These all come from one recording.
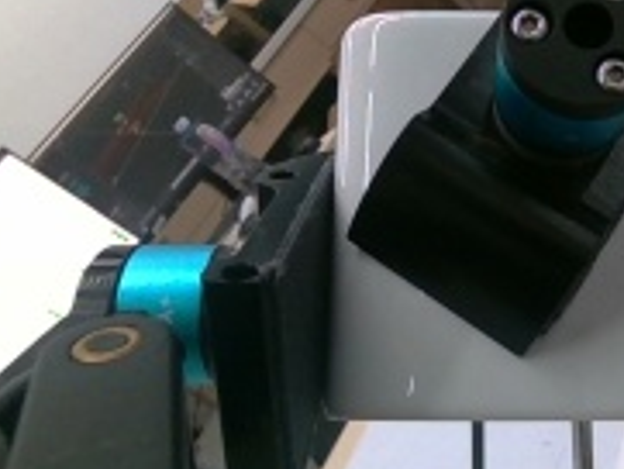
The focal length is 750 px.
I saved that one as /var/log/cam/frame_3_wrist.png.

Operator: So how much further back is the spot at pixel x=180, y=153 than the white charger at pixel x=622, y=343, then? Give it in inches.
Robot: Just about 70.1 inches.
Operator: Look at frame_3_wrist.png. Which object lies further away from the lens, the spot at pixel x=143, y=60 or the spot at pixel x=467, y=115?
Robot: Probably the spot at pixel x=143, y=60.
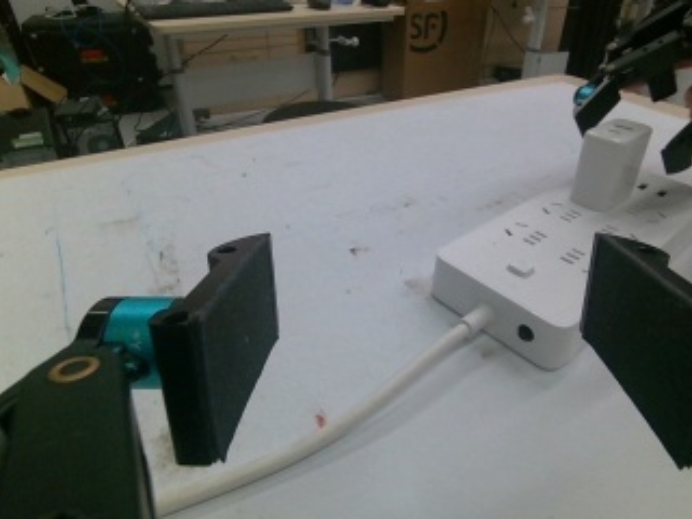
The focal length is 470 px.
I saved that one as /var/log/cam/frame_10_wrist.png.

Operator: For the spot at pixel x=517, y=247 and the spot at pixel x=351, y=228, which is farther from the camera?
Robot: The spot at pixel x=351, y=228 is deeper.
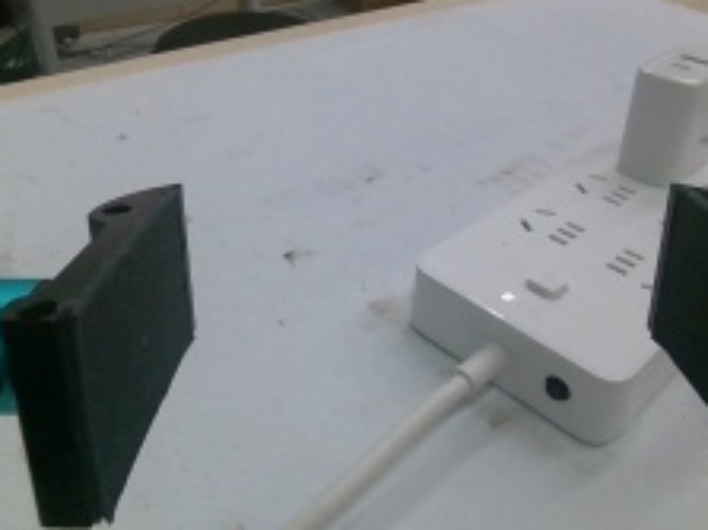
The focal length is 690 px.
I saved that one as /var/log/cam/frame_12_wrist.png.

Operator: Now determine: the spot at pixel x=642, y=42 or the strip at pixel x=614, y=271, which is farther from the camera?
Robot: The spot at pixel x=642, y=42 is further.
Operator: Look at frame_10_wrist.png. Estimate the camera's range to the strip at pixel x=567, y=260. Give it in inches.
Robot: Depth: 10.0 inches.
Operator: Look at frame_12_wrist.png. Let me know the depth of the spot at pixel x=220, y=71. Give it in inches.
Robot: The spot at pixel x=220, y=71 sits about 18.8 inches away.
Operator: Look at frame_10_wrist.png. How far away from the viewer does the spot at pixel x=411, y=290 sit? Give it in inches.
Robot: Maybe 11.2 inches.
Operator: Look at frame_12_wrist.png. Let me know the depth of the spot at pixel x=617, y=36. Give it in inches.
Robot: The spot at pixel x=617, y=36 sits about 21.4 inches away.
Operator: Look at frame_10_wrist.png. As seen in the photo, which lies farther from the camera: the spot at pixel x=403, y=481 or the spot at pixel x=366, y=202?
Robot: I think the spot at pixel x=366, y=202.
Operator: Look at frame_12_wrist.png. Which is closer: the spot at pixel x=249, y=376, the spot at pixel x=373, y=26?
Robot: Closer: the spot at pixel x=249, y=376
